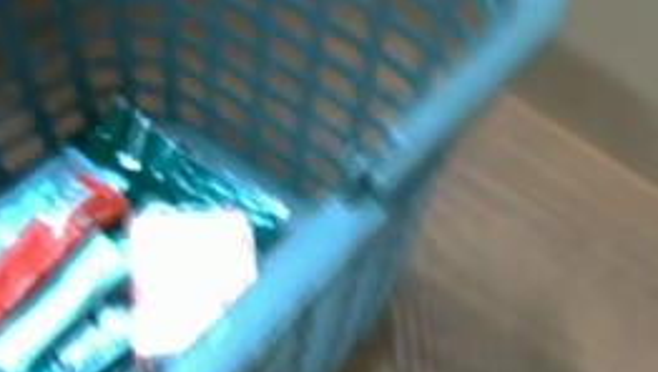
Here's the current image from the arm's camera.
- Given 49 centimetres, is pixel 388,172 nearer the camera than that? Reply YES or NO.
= YES
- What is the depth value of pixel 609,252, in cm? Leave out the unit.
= 59.2
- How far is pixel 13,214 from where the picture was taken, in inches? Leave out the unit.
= 19.6
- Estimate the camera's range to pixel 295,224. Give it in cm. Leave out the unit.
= 53.3
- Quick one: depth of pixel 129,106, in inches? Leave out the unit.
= 22.4
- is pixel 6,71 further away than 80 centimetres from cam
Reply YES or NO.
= NO
